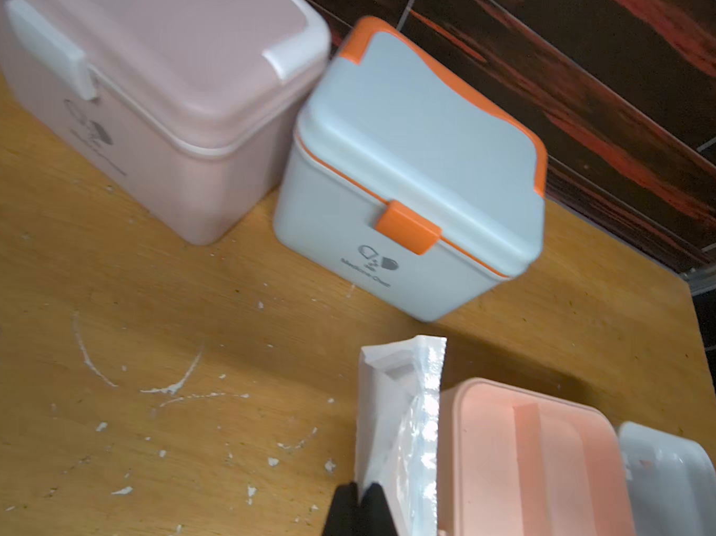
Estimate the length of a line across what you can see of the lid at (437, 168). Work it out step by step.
Physical span ≈ 20.1 cm
Edge pixels: (321, 81), (541, 246)
Apparent span = √((541 − 321)² + (246 − 81)²) = 275 px
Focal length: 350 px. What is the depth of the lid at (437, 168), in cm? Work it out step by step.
Distance = focal length × physical span / apparent span = 350 × 20.1 / 275 = 25.6 cm
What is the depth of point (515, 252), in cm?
27.4
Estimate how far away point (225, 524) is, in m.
0.267
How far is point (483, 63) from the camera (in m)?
0.472
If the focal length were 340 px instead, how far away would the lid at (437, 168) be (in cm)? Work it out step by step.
Distance = focal length × physical span / apparent span = 340 × 20.1 / 275 = 24.9 cm
